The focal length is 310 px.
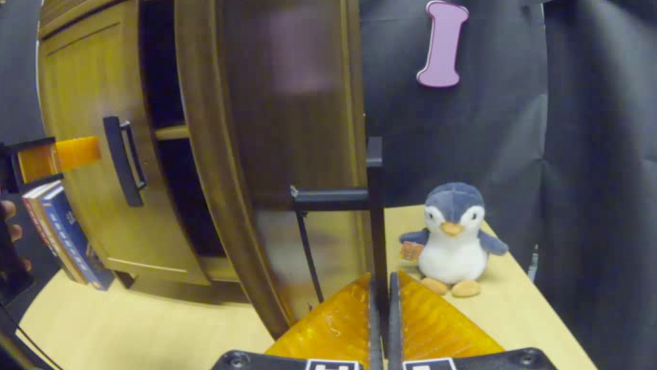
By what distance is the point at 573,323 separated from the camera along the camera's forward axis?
0.626m

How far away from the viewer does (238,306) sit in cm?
55.3

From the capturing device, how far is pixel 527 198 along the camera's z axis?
3.130 ft

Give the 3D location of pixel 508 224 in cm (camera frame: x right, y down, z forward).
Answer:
(68.6, 18.9, 103.4)

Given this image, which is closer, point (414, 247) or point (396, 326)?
point (396, 326)

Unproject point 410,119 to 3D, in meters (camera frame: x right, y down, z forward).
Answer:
(0.263, -0.242, 0.950)

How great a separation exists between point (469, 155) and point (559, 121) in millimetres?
342

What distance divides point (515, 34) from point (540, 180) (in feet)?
1.933

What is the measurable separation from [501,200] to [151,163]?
108.5 cm

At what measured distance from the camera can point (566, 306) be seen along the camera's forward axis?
0.694 meters

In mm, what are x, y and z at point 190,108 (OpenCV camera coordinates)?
(-50, -29, 98)

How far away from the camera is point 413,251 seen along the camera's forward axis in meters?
0.567

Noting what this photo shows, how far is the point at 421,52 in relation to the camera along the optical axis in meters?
0.839

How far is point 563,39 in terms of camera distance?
56.1 centimetres

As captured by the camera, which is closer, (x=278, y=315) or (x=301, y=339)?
(x=301, y=339)

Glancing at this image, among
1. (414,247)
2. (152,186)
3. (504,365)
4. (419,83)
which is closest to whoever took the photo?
(504,365)

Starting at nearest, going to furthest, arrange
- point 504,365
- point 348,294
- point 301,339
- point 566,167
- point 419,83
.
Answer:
point 504,365 → point 301,339 → point 348,294 → point 566,167 → point 419,83

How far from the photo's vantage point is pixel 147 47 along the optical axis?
321 mm

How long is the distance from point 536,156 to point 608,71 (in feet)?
1.671

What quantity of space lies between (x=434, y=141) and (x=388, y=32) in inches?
17.10

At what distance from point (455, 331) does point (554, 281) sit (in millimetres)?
1077

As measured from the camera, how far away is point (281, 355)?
8.1 cm
